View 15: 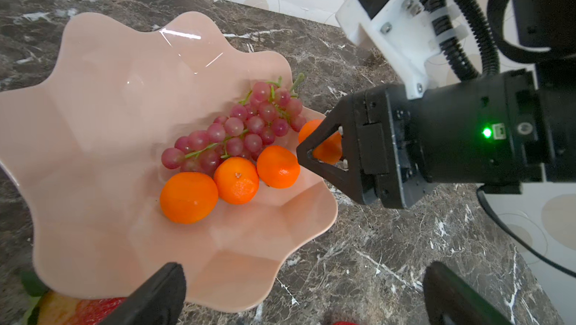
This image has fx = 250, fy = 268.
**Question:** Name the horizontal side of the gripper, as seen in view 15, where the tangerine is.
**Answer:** left

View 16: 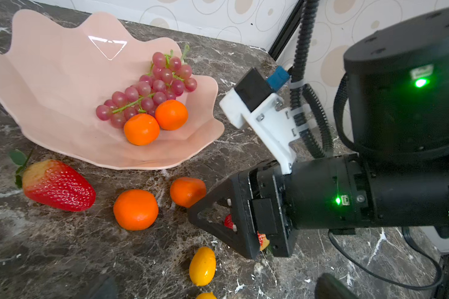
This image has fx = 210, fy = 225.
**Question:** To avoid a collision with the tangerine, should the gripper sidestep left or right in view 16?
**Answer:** right

